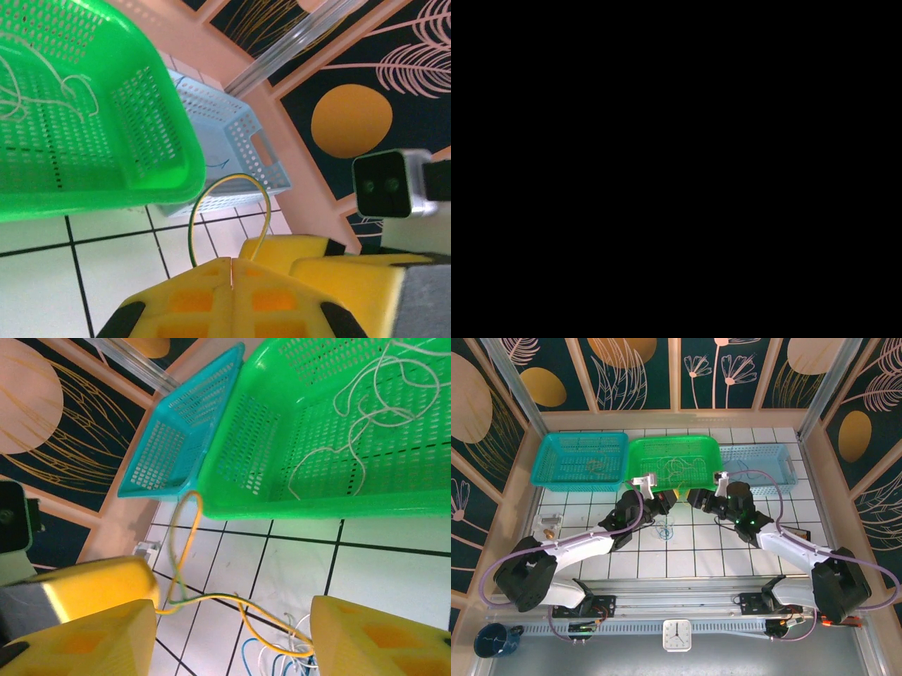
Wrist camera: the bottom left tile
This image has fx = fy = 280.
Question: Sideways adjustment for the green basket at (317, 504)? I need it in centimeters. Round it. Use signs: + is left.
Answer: -6

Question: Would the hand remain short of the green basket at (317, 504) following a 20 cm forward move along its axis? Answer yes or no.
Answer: no

